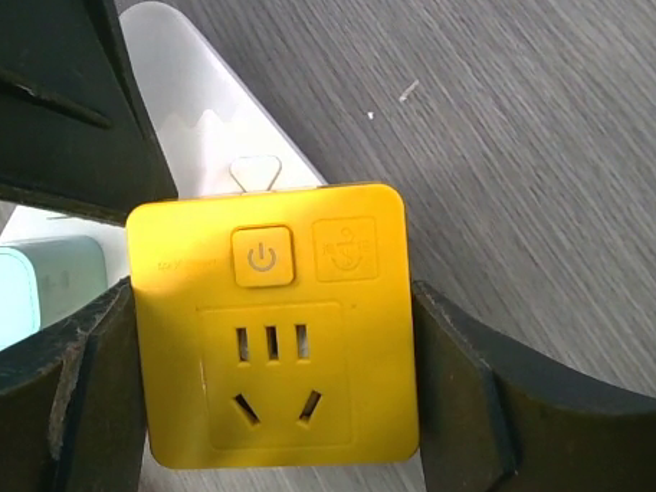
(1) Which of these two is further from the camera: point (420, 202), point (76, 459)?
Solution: Point (420, 202).
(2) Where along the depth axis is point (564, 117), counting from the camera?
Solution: Approx. 209 millimetres.
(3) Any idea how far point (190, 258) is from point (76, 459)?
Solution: Approx. 44 millimetres.
